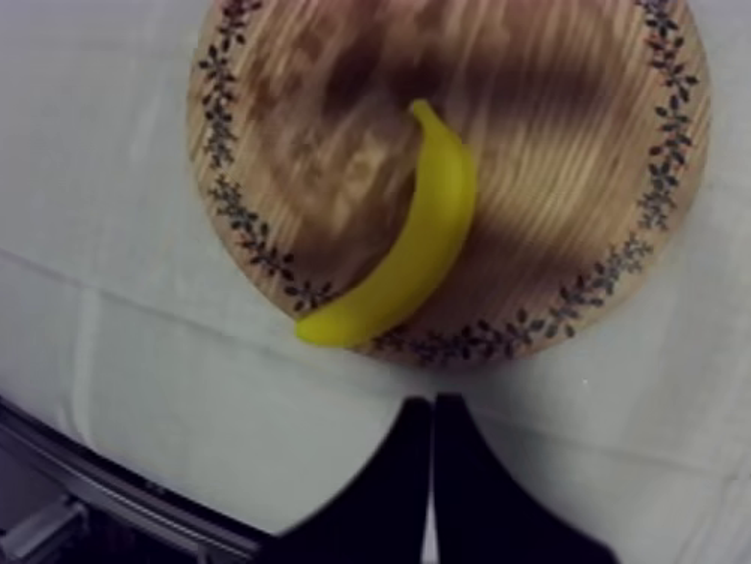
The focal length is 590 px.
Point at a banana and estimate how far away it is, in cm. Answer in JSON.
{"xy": [382, 300], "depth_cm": 29.9}
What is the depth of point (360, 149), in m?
0.326
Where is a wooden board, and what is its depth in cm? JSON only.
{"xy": [565, 83], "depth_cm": 30.9}
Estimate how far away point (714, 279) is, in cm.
32.3
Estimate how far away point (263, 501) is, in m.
0.373
